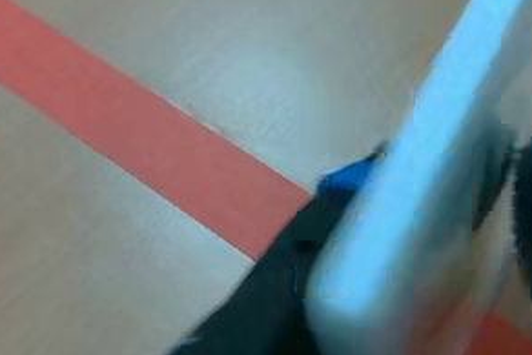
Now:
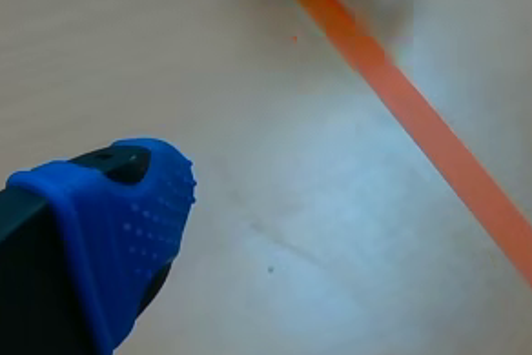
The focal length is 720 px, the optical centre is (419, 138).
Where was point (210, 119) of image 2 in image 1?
out of view
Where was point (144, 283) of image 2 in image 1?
on the gripper
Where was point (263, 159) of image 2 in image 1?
out of view
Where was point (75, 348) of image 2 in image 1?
on the gripper
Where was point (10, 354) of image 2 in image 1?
on the gripper
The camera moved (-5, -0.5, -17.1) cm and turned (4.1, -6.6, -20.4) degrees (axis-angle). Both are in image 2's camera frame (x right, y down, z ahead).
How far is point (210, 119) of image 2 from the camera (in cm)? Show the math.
Same point in image 1: out of view, so can't triangulate
Estimated depth ~ 33.0 cm
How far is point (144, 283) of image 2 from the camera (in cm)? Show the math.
Same point in image 1: it moves with the camera, so can't triangulate
Estimated depth ~ 10.0 cm
